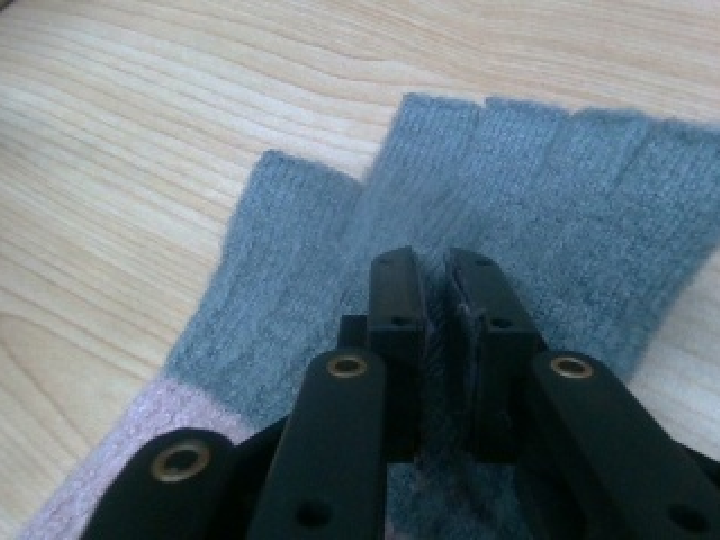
<question>Could you check if the grey glove at column 583, row 183 is closer to the camera than 18 centimetres? Reply YES or NO.</question>
<answer>YES</answer>
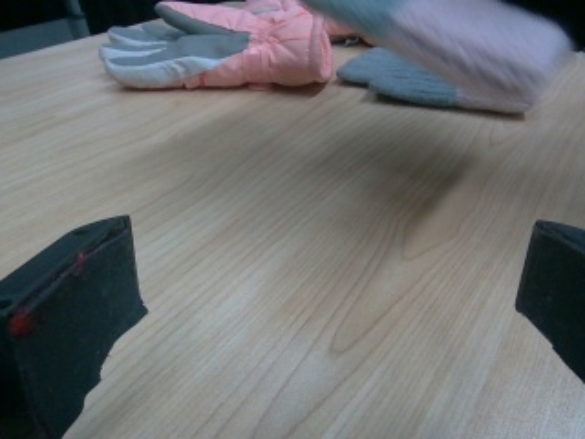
<question>Could you check if the lifted glove at column 468, row 35 is closer to the camera than 9 centimetres? Reply YES or NO.</question>
<answer>NO</answer>
